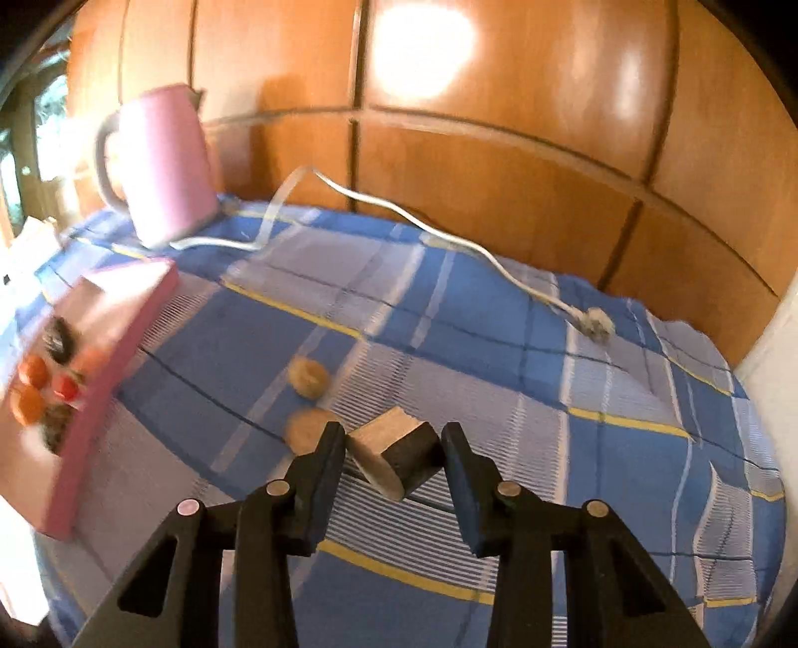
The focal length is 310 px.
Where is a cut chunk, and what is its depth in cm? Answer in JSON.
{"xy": [397, 451], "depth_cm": 10.4}
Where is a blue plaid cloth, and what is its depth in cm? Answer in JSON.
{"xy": [499, 349], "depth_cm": 25.6}
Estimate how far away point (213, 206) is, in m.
0.371
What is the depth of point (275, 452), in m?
0.175
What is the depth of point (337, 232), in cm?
37.0
